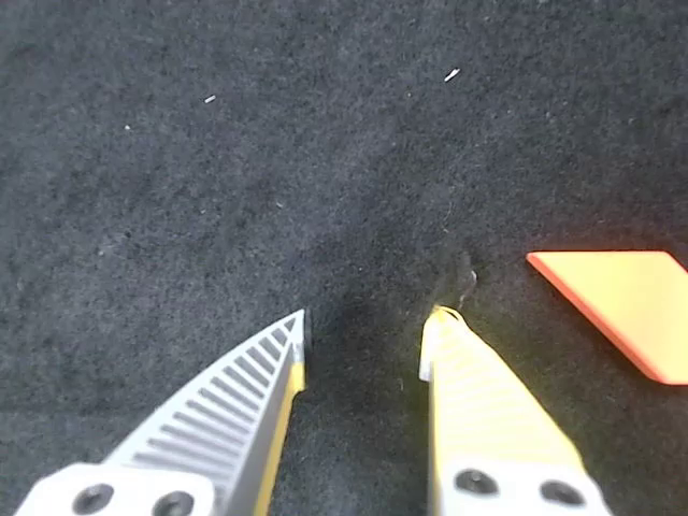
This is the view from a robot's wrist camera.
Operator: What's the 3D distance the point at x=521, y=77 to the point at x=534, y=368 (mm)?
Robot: about 79 millimeters
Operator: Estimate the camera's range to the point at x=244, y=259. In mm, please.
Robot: about 135 millimeters
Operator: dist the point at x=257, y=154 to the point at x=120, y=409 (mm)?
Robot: about 80 millimeters
